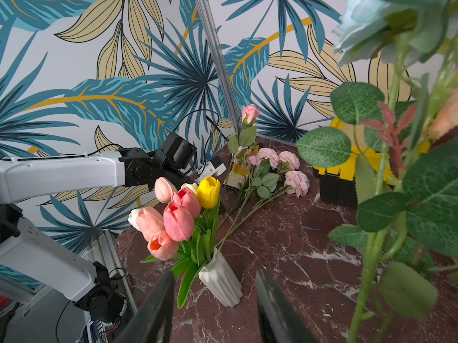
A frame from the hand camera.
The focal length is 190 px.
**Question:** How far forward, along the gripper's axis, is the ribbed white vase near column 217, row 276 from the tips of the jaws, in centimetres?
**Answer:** 17.2

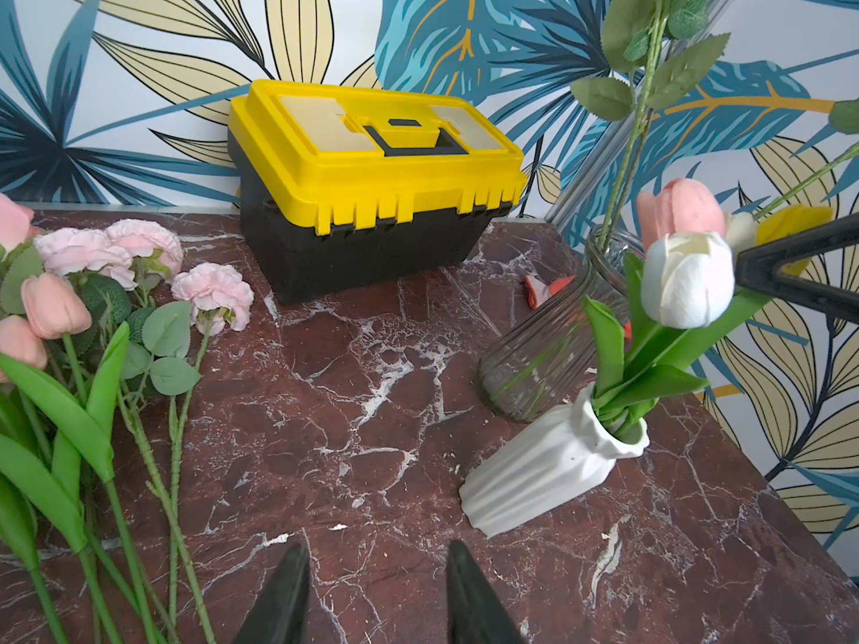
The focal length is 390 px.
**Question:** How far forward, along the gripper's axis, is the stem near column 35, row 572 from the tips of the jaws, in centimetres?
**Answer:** 9.8

